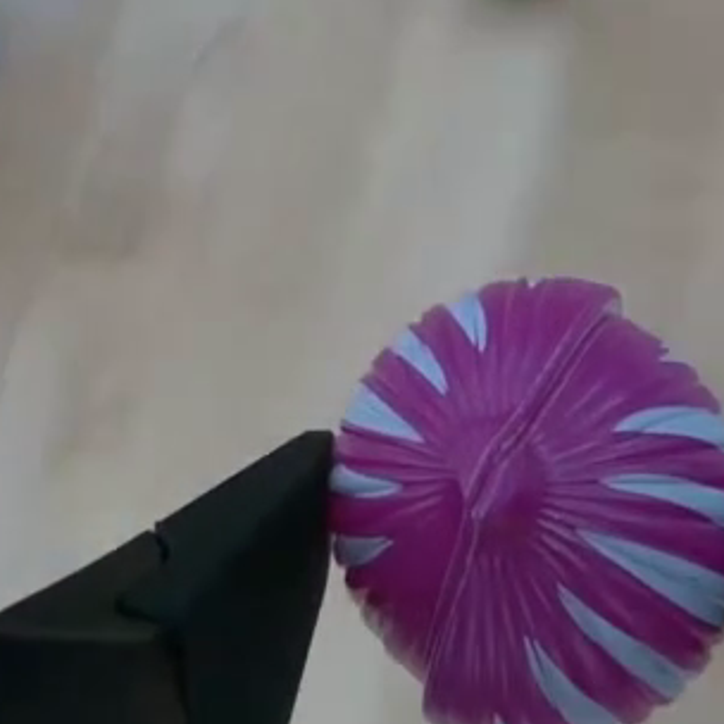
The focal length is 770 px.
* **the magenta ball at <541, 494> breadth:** 5 centimetres
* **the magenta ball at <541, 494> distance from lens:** 9 centimetres
